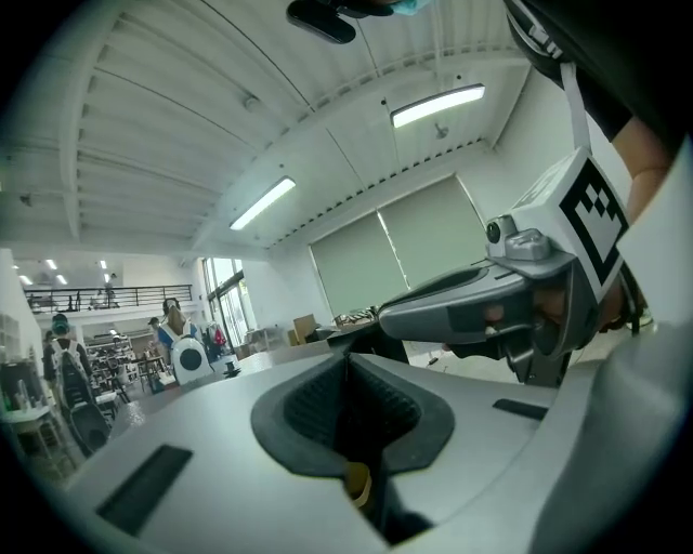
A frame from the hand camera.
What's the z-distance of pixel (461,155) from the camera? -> 2.59 metres
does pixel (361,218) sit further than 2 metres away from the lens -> yes
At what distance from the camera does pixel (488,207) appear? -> 2.58 metres
